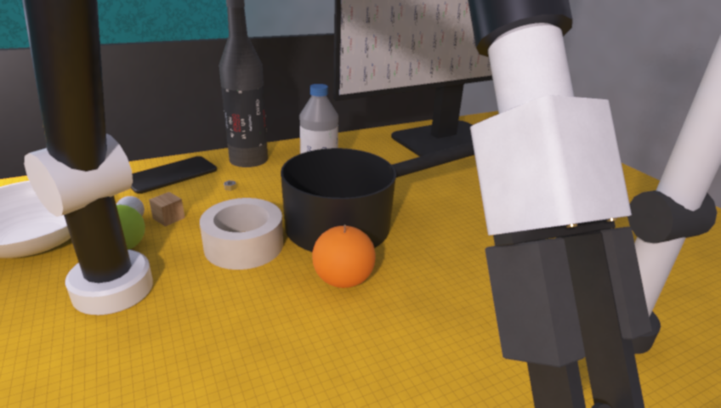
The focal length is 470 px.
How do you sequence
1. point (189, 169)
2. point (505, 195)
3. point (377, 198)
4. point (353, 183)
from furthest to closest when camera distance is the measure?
point (189, 169) → point (353, 183) → point (377, 198) → point (505, 195)

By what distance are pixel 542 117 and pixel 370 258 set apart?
38.1 cm

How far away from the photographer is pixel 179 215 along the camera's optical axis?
73.6cm

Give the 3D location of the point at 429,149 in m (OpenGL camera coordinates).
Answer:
(0.146, 0.116, -0.999)

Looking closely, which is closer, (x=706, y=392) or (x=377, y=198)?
(x=706, y=392)

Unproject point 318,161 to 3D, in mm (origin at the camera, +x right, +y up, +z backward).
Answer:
(-69, 70, -770)

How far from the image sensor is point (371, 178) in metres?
0.774

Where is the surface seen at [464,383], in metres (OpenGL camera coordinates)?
(0.108, -0.187, -0.490)

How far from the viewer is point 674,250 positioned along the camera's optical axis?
0.477 m

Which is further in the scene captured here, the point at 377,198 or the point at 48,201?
the point at 377,198

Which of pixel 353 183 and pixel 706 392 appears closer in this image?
pixel 706 392

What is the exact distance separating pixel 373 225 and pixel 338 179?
0.155 m

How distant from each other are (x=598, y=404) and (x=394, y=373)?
270 millimetres

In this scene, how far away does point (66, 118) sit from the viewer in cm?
43.7

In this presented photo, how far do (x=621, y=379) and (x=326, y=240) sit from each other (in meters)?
0.381

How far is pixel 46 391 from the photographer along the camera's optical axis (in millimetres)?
463

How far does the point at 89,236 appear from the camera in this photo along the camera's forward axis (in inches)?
20.46

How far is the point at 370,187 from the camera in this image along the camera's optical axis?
0.782m

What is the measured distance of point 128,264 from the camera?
0.572 m

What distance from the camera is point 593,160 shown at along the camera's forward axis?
241 mm

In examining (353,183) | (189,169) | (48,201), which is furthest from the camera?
(189,169)

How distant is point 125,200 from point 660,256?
69.9cm

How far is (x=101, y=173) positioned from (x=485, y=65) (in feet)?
2.605
